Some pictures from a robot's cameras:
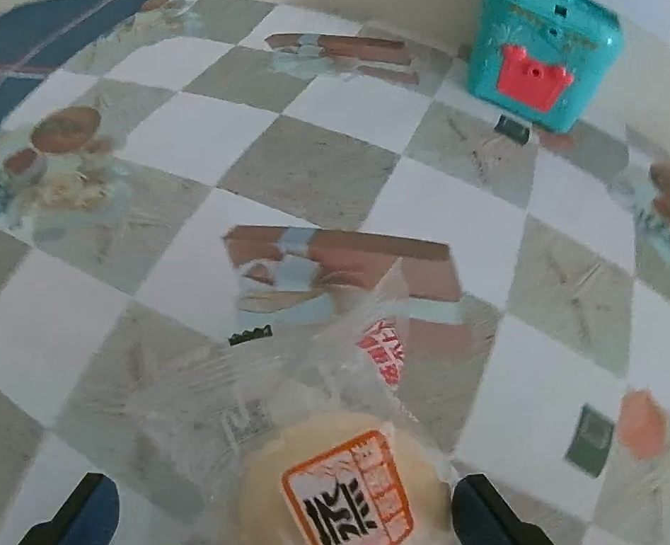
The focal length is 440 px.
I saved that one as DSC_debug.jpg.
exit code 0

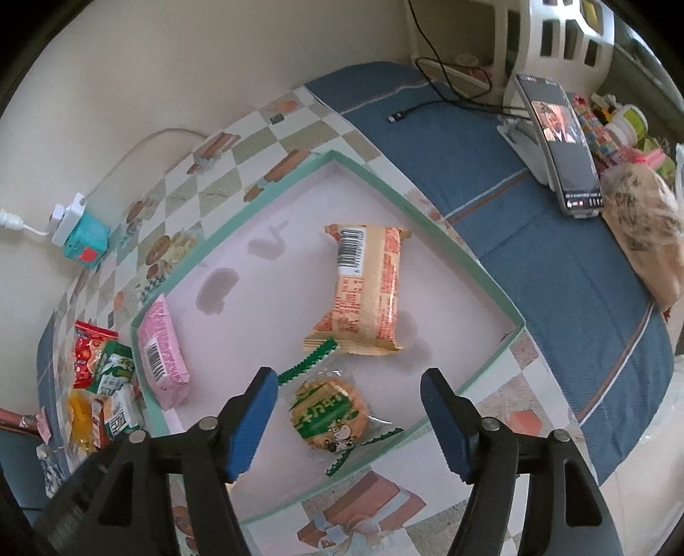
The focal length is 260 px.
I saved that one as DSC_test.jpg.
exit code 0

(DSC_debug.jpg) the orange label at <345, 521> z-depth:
8.6 centimeters.
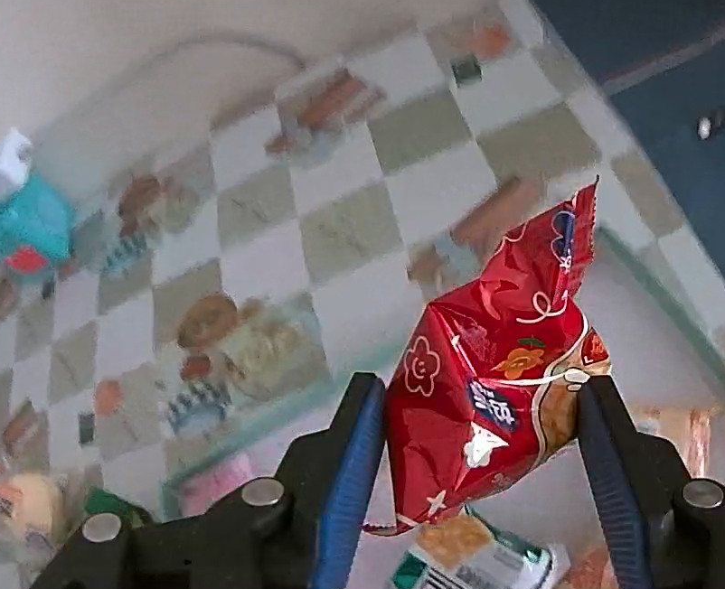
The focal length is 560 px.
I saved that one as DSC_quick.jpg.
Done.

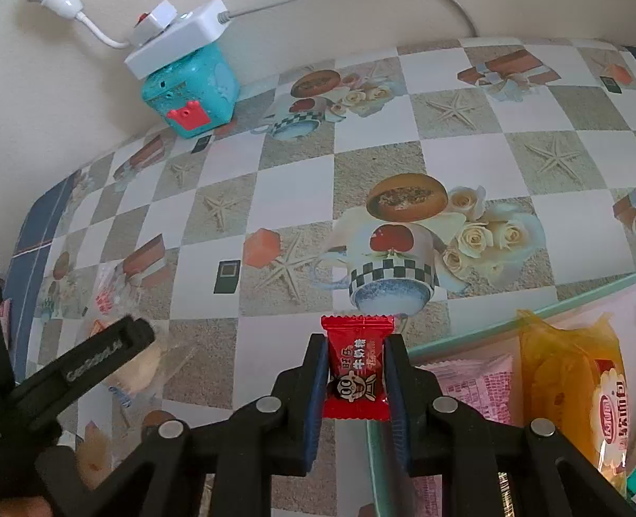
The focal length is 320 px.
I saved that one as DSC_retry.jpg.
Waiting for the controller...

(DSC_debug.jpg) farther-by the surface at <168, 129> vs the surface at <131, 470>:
8.7 centimeters.
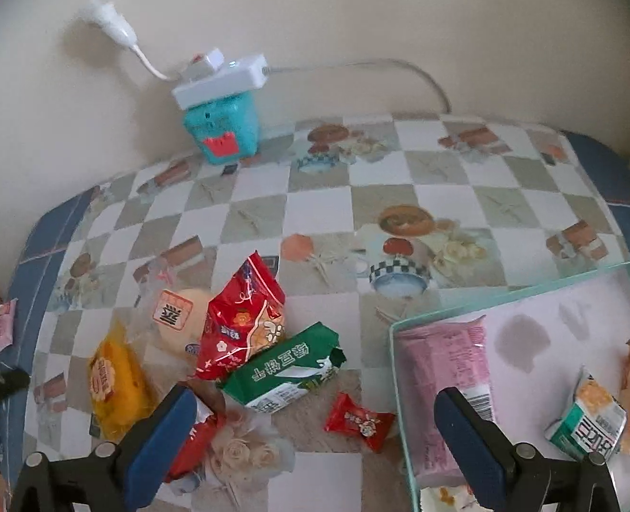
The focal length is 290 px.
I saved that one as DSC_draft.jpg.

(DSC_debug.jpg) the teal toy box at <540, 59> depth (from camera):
20.1 centimeters.
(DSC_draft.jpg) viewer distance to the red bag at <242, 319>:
17.7 centimeters.
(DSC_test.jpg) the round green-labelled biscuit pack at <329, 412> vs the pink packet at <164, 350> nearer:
The round green-labelled biscuit pack.
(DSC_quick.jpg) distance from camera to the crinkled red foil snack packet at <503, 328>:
10.7 centimeters.
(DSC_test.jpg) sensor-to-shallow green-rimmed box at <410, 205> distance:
19.2 centimeters.
